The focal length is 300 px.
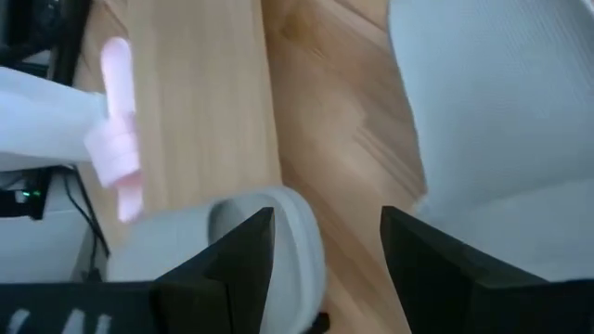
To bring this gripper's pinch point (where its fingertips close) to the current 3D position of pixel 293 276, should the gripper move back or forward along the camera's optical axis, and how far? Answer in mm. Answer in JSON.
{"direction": "forward", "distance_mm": 58}

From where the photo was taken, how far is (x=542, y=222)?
0.488 feet

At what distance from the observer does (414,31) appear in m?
0.188

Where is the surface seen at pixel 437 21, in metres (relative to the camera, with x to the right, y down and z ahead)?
(0.082, -0.088, 0.180)

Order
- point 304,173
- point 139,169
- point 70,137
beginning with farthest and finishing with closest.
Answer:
point 70,137 → point 139,169 → point 304,173

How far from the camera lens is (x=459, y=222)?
17.3 centimetres

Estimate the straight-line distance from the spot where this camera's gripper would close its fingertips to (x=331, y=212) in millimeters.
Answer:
126

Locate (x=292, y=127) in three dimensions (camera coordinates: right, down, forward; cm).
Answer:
(-0.8, -3.4, 25.6)

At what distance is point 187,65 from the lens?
274mm

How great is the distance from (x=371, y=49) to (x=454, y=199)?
0.381 ft

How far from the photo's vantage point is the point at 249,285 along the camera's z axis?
0.071 meters

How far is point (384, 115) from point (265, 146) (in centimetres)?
8.6

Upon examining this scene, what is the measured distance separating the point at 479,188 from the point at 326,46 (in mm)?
151

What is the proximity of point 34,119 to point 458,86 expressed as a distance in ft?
1.620

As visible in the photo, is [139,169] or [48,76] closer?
[139,169]

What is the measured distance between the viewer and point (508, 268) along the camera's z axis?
63 millimetres

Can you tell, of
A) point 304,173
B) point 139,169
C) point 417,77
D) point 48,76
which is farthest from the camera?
point 48,76

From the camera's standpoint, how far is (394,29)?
0.639 feet

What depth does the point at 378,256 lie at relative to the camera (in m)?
0.211

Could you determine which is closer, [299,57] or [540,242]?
[540,242]

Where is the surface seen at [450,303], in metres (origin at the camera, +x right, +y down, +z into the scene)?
(0.032, 0.030, 0.065)

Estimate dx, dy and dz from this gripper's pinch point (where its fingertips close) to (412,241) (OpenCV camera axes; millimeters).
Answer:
(19, 2, -28)

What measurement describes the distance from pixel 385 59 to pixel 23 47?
2.164 feet

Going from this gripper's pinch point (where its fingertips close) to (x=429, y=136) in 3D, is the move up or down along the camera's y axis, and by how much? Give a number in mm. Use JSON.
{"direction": "up", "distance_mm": 37}

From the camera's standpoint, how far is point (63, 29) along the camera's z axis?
1.807 ft

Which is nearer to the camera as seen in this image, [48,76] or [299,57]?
[299,57]

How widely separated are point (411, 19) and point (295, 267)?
6.60 inches
